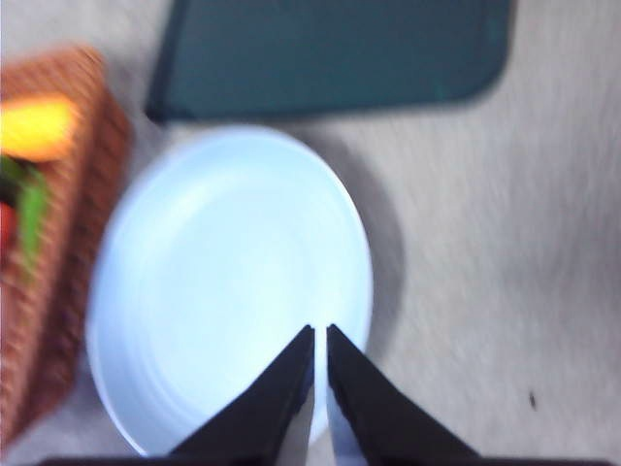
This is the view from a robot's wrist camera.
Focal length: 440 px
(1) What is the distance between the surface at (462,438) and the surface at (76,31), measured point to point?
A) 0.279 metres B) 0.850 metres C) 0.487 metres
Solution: C)
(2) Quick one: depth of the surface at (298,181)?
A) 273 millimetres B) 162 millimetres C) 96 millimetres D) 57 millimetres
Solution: A)
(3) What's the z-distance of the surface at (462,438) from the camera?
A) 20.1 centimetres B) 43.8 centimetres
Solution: A)
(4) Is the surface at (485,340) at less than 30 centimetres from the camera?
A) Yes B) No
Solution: A)
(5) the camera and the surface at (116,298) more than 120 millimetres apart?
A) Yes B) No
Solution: A)
